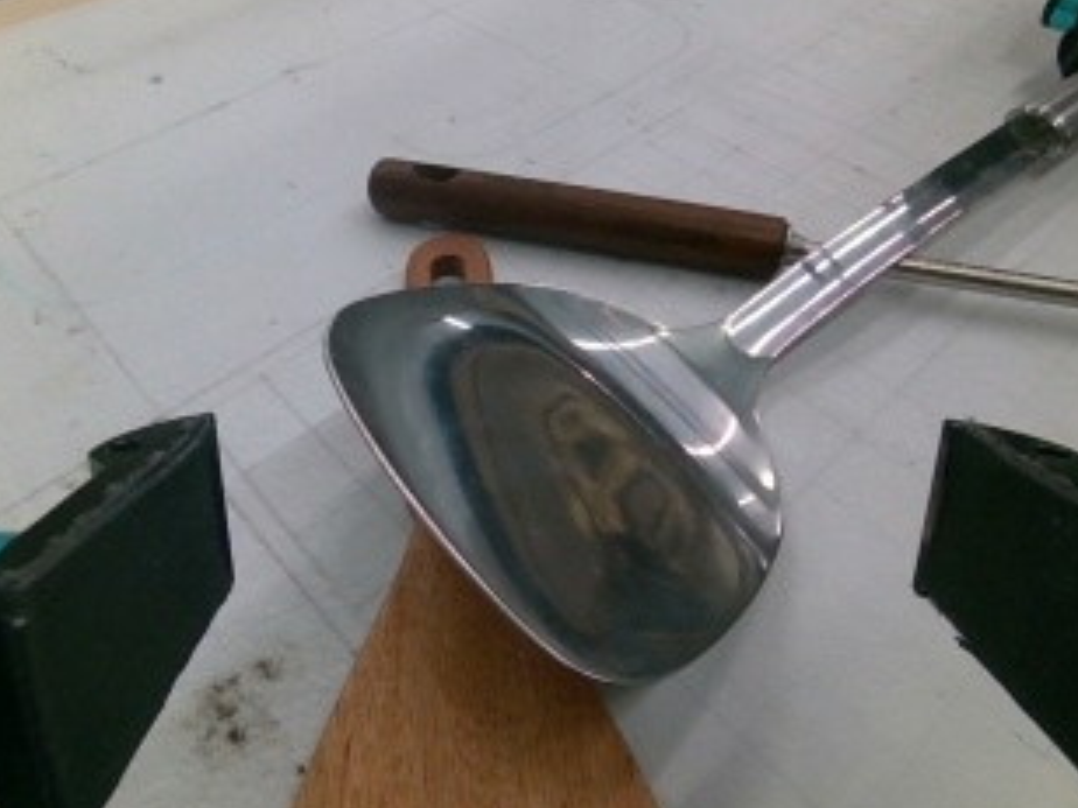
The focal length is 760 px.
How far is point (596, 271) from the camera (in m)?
0.23
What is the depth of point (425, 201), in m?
0.23
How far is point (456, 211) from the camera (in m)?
0.23
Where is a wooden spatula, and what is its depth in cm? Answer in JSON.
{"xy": [474, 739], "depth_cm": 13.7}
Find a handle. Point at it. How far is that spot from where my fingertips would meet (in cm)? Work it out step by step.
Where the fingertips would meet: at (566, 451), depth ~ 11.2 cm
Handle: at (635, 225), depth ~ 21.9 cm
Ahead = object depth - fingertip depth = 21.9 - 11.2 = 10.7 cm
Right of the fingertips ~ 3.0 cm
Down from the fingertips ~ -5.9 cm
Straight-line distance = sqrt(ahead**2 + right**2 + down**2) = sqrt(10.7**2 + 3.0**2 + (-5.9)**2) = 12.6 cm
